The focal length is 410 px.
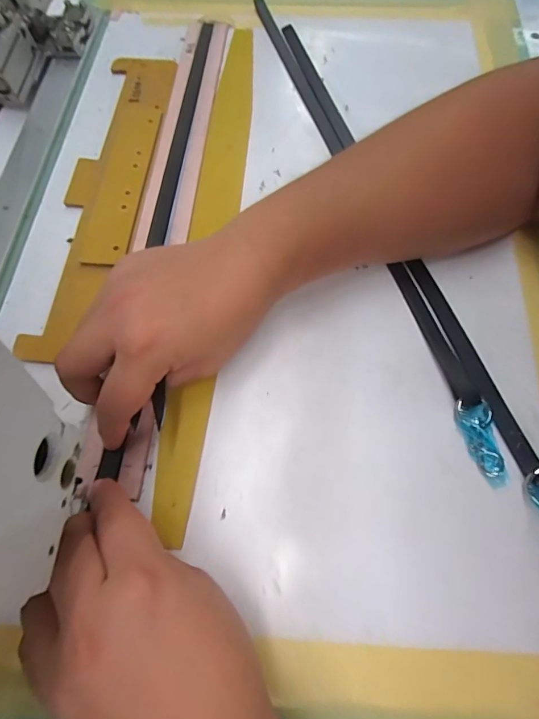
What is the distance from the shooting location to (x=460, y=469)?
0.871ft

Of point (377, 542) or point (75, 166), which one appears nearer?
point (377, 542)

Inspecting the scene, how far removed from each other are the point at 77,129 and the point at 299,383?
12.52 inches

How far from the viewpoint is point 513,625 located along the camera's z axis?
0.772ft

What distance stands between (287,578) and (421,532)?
0.284 ft

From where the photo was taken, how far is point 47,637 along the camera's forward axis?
185mm

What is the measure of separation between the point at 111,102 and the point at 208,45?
125 mm

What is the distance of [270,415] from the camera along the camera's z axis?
278 millimetres

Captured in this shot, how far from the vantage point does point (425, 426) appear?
27.6 cm

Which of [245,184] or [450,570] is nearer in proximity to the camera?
[450,570]

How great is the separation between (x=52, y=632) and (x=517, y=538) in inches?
9.89

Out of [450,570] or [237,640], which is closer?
[237,640]

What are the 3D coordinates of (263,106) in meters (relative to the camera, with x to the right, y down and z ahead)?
(-0.006, -0.245, 0.374)

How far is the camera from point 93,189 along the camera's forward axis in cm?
34.1

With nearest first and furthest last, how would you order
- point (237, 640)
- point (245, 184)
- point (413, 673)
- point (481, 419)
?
point (237, 640)
point (413, 673)
point (481, 419)
point (245, 184)

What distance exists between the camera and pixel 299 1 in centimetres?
42.9

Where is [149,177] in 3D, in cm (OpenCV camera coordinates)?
(-10.3, -15.8, 34.2)

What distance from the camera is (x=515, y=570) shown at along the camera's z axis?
0.805 feet

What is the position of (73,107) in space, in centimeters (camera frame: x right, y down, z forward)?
(-18.8, -24.3, 37.6)

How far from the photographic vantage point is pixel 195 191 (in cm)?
34.3

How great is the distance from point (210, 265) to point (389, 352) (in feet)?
0.465

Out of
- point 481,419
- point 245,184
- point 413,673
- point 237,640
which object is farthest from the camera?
point 245,184
